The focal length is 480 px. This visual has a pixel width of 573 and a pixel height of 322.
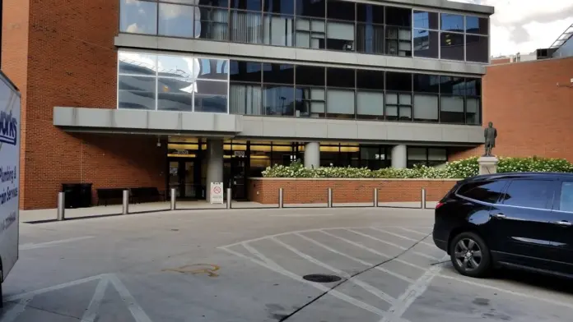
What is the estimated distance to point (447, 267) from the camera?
28.7 feet

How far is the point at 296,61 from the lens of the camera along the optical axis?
25531 mm

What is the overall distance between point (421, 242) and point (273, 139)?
14.4m

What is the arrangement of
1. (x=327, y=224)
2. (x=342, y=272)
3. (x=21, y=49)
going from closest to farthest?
(x=342, y=272), (x=327, y=224), (x=21, y=49)

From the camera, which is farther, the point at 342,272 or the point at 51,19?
the point at 51,19

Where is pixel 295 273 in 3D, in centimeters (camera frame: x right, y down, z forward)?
(14, 188, 805)

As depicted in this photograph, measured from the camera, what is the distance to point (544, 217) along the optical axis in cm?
686

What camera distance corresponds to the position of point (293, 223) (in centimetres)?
1545

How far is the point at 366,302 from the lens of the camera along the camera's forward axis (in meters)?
6.36

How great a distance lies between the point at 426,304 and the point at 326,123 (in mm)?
19965

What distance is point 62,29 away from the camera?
65.3 ft

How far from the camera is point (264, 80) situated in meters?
25.1

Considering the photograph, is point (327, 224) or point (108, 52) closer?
point (327, 224)

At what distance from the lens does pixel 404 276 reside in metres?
7.98

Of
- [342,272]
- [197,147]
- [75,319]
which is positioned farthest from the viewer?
[197,147]

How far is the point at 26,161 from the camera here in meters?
18.7

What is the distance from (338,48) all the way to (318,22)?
1781mm

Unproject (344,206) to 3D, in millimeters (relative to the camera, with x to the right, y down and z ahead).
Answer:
(2639, 2077, 21891)

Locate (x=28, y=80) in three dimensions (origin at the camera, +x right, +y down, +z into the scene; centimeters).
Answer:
(-1000, -314, 1866)

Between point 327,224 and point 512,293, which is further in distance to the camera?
point 327,224

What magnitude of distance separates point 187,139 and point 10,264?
745 inches

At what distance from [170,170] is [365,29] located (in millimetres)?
13340

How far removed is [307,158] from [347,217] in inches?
347
